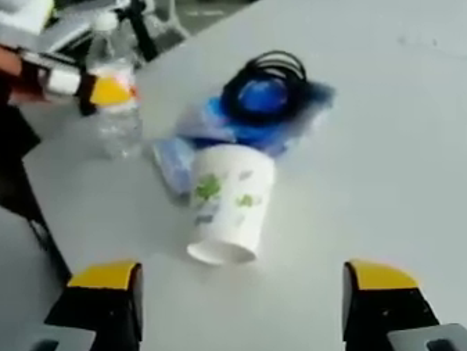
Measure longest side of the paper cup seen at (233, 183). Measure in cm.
Roughly 9.6cm.
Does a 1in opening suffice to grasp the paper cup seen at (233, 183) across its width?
no
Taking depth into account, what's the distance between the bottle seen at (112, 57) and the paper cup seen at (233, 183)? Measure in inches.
Roughly 8.1in.
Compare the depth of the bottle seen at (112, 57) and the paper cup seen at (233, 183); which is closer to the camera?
The paper cup is nearer the lens.
